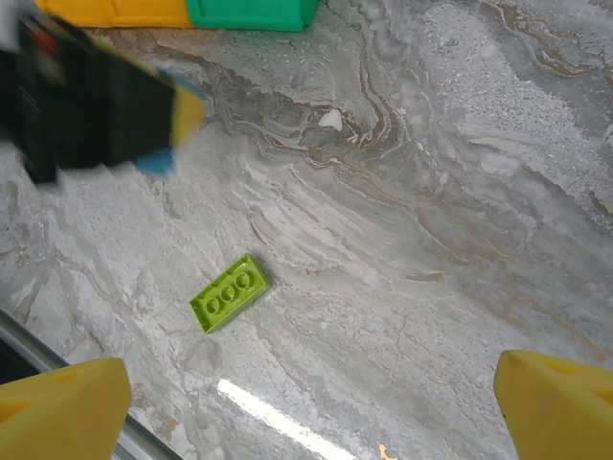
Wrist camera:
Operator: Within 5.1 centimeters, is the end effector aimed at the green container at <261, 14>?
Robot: no
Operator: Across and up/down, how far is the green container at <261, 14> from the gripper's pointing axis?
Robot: Left: 4.0 centimeters, up: 10.3 centimeters.
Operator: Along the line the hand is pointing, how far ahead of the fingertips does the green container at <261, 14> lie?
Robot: Approx. 29.5 centimeters.
